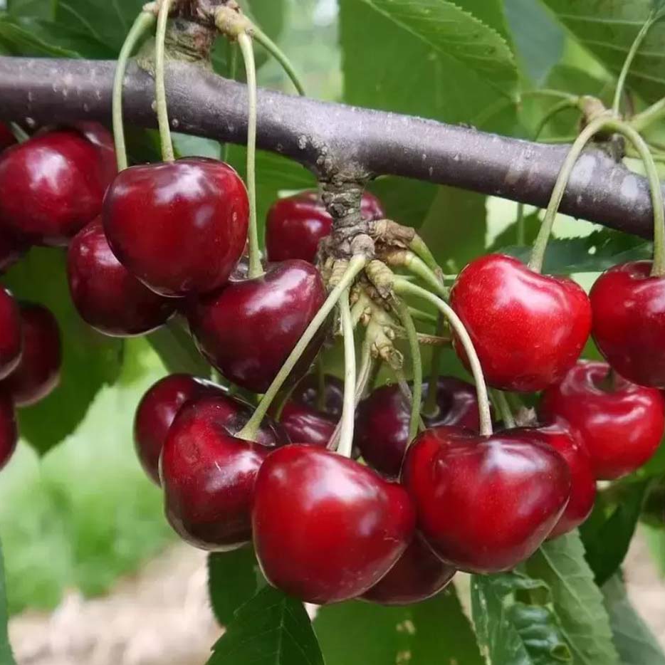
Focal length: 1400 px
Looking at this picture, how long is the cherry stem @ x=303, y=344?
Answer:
approximately 1.3 inches
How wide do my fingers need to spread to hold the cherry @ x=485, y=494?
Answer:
approximately 1.0 inches
